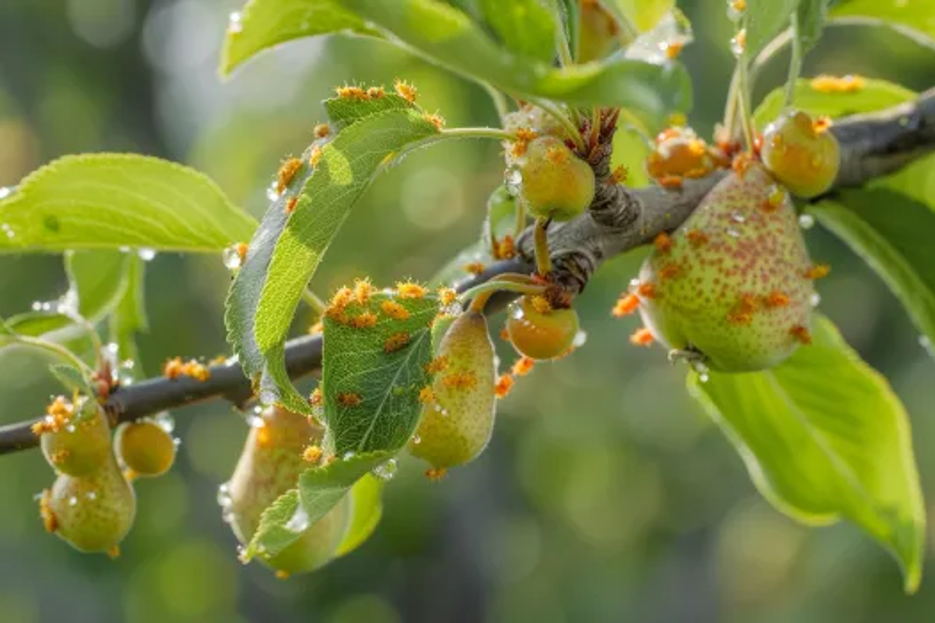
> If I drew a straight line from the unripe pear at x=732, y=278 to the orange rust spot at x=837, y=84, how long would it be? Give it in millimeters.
Looks like 105 mm.
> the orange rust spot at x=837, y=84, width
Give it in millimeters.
Roughly 4 mm.
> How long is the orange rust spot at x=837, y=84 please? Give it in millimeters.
About 14 mm.
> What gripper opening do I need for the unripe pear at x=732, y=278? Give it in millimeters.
Somewhere near 36 mm.
